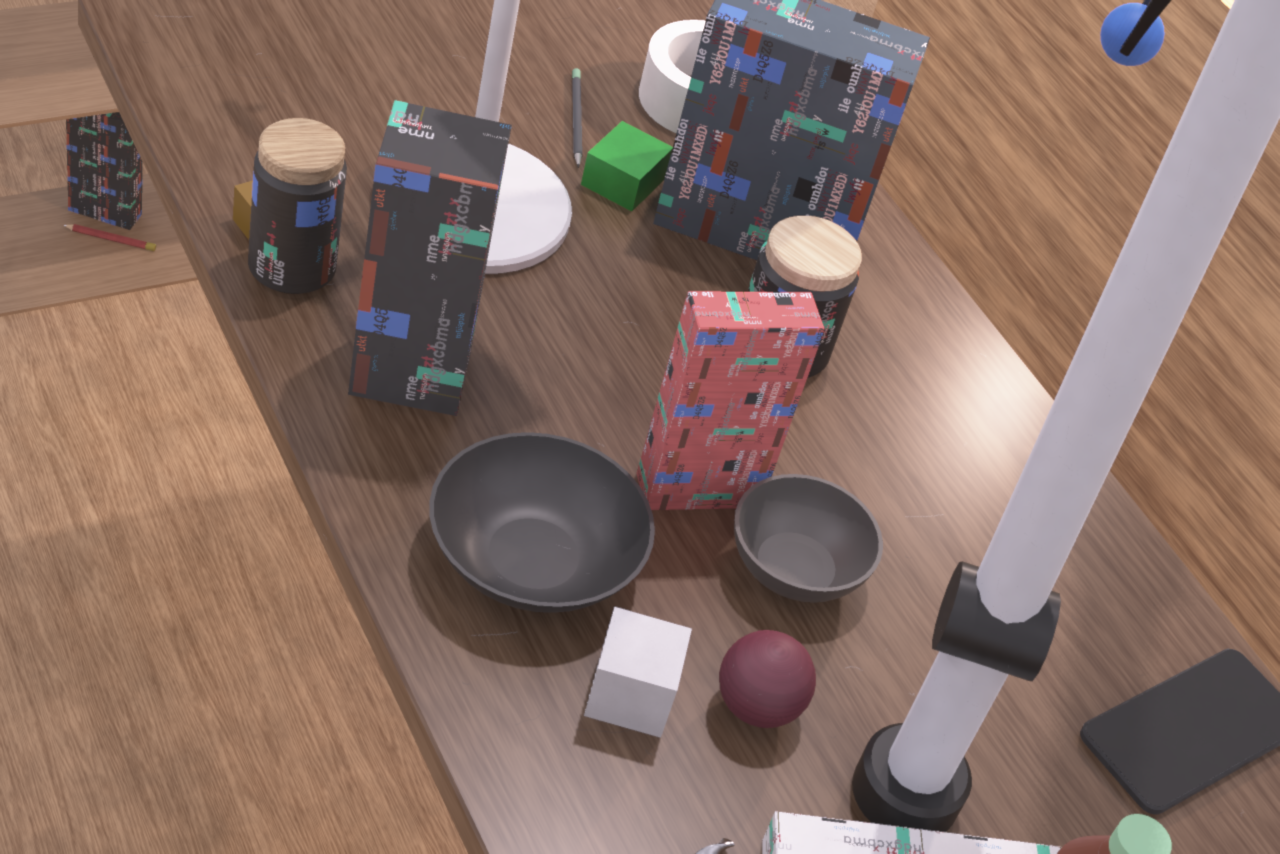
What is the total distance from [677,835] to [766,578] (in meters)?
0.196

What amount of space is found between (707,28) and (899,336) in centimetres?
29.1

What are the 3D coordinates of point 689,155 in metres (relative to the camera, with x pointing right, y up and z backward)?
(0.039, 0.213, -1.525)

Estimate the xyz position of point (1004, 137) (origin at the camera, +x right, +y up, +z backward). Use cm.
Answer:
(36.8, 29.2, -196.4)

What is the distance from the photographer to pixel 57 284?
2.473 m

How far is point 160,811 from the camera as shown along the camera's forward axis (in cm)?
199.4

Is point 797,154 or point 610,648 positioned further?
point 797,154

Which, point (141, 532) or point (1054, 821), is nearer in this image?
point (1054, 821)

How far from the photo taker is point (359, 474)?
1.338 meters

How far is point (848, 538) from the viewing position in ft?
4.471

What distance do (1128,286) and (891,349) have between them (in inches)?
22.66

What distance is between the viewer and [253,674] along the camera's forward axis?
2.131 meters

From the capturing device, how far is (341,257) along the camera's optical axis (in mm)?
1484

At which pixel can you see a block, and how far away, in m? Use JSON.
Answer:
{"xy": [638, 672], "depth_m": 1.203}

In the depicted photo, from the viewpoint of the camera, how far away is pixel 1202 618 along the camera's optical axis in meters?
1.397

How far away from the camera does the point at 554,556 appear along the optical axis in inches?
51.78

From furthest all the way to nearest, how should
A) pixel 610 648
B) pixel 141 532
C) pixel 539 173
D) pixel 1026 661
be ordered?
pixel 141 532 → pixel 539 173 → pixel 610 648 → pixel 1026 661

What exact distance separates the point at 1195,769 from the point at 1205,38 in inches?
27.73

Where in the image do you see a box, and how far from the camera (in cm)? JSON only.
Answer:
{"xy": [727, 396], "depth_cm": 129.2}
